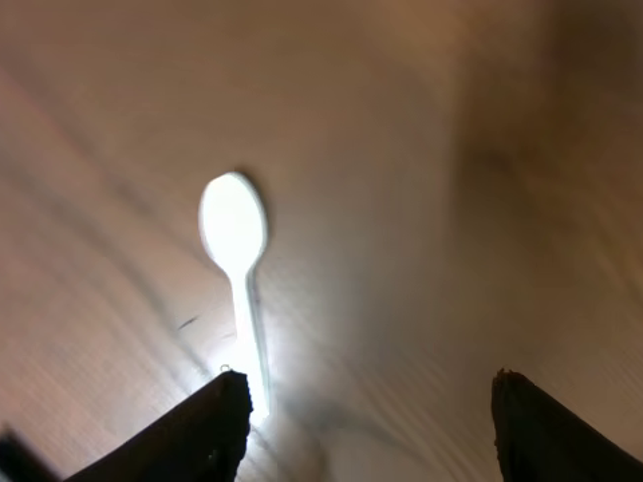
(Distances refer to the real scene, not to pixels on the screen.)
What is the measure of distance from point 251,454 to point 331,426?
62 millimetres

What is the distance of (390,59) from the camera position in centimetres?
29.2

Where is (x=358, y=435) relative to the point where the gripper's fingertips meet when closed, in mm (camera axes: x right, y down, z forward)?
(18, 104, 212)

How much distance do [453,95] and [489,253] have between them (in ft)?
0.363

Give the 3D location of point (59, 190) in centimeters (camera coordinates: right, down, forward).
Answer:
(-18.4, -3.5, 32.6)

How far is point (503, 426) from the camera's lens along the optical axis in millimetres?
86

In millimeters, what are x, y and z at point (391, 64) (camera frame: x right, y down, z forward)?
(48, -120, 292)

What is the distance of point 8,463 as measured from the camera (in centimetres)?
33.9

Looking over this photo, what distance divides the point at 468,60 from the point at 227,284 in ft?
0.742

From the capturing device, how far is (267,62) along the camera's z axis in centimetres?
30.3

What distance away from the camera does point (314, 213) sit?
0.996 feet

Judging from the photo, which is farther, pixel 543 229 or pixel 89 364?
pixel 89 364

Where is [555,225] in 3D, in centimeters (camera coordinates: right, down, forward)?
(16.0, -1.1, 28.2)

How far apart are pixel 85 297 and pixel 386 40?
278 mm

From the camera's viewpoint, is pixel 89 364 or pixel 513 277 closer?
pixel 513 277

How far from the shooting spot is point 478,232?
28.9 cm

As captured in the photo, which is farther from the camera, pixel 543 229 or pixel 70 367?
pixel 70 367

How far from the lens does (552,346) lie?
0.938ft

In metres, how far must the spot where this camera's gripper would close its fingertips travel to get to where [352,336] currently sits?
0.212

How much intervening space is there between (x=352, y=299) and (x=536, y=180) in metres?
0.150

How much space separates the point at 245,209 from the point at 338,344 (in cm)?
11.3

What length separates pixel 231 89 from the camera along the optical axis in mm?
307

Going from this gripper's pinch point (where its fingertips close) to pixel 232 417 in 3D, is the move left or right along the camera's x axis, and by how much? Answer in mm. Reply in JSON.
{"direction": "left", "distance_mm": 27}

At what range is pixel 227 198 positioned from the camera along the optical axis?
299 millimetres

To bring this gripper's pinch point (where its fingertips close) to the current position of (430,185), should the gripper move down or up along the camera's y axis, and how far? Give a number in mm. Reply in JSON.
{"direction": "up", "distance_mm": 72}
